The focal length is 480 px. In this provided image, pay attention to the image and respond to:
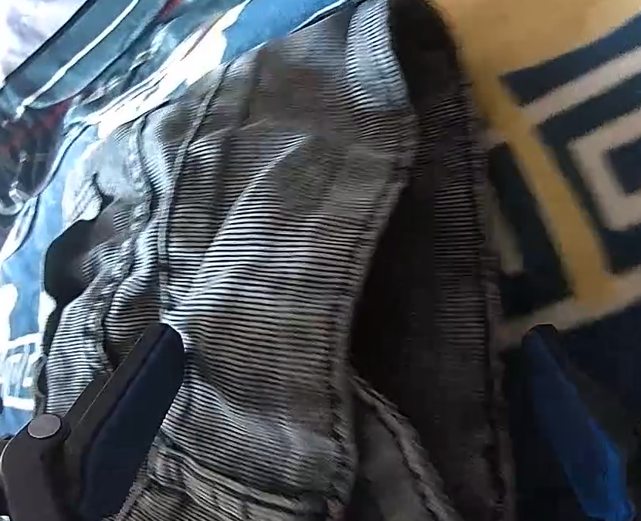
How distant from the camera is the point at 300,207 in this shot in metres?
0.112

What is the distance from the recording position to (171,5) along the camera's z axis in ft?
1.094

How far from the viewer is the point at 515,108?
125 millimetres

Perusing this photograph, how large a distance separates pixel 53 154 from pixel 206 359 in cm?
44.7

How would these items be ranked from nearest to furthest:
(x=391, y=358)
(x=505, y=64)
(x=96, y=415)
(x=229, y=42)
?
(x=96, y=415), (x=391, y=358), (x=505, y=64), (x=229, y=42)

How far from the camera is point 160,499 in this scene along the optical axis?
112mm

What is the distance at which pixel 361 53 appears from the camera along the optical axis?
0.123 meters

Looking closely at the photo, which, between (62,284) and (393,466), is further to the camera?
(62,284)

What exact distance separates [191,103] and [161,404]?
10.0 cm

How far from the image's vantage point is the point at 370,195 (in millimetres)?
108

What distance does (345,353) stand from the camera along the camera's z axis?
0.309 feet

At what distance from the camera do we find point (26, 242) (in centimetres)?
43.8

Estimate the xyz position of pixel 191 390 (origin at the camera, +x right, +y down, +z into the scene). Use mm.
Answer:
(-31, 32, 111)

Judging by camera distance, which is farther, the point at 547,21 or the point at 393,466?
the point at 547,21

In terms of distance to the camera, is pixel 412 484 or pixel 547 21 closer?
pixel 412 484

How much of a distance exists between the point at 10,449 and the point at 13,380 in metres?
0.350

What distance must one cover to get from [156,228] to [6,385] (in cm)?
33.4

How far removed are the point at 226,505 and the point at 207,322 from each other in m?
0.044

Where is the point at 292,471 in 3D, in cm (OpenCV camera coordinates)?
(-0.6, 4.5, 9.4)

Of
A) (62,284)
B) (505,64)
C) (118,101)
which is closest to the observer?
(505,64)

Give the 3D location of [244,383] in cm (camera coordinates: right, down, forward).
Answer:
(-1.7, 2.7, 10.2)

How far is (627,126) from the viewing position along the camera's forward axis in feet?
0.329

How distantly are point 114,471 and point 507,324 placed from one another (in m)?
0.094
